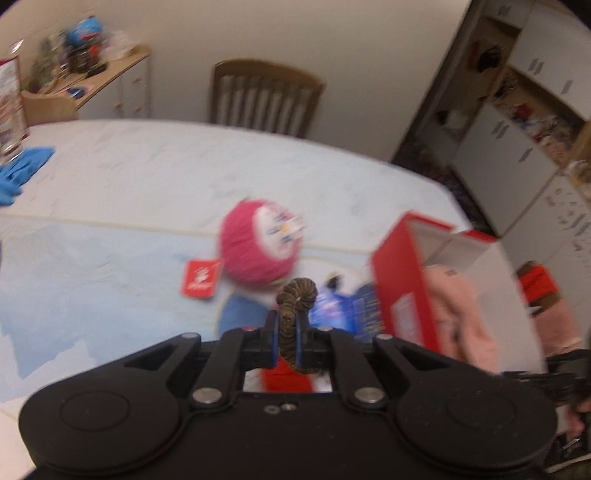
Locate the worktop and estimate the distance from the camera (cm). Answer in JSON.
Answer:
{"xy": [129, 177], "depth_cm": 39.4}

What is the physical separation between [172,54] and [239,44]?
0.292 meters

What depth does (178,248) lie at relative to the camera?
0.340m

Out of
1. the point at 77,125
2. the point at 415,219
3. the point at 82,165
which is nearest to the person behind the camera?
the point at 415,219

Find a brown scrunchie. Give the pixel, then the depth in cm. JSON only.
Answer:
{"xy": [296, 307], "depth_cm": 14.1}

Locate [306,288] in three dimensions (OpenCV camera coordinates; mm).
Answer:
(8, 21, 146)

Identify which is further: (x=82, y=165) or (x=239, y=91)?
(x=239, y=91)

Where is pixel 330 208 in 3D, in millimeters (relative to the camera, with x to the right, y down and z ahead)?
(70, -72, 467)

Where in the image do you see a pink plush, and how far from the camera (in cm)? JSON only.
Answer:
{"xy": [259, 247], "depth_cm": 28.8}

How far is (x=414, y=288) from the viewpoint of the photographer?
0.924ft

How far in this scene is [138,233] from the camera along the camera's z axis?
0.336m

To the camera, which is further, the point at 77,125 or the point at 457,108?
the point at 457,108

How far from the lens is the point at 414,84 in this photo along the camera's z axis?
1052mm

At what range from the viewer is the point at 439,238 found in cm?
36.4

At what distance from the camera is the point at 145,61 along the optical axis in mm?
813

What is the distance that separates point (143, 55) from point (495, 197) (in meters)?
2.569

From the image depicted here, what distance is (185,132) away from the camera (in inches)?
20.02

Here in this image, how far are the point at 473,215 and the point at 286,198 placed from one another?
2.356 meters

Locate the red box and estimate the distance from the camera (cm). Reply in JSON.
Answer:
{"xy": [399, 288], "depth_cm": 31.4}

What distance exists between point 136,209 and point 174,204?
60 mm

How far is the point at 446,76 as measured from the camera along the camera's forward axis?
2.207 meters
